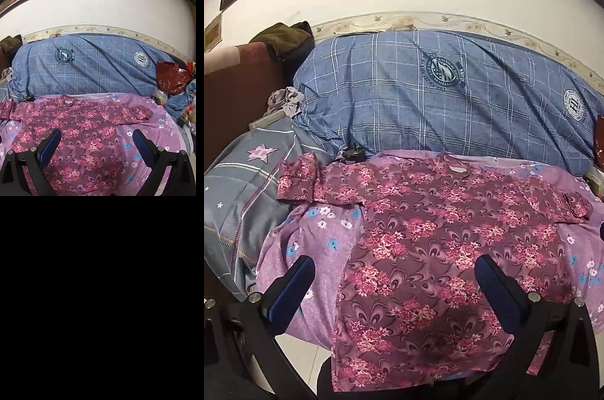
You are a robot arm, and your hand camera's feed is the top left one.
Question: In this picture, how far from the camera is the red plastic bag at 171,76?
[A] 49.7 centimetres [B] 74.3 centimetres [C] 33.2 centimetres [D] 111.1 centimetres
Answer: A

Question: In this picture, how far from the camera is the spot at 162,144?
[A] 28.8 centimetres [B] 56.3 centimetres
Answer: A

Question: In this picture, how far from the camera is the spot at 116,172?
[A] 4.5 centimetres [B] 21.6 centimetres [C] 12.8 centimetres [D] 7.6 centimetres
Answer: B

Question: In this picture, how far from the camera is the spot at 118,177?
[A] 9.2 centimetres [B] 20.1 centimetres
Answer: B

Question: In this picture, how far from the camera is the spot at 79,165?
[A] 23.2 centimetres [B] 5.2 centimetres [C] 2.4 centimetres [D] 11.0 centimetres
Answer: A

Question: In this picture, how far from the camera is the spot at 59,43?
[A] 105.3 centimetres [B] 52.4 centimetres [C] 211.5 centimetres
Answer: B

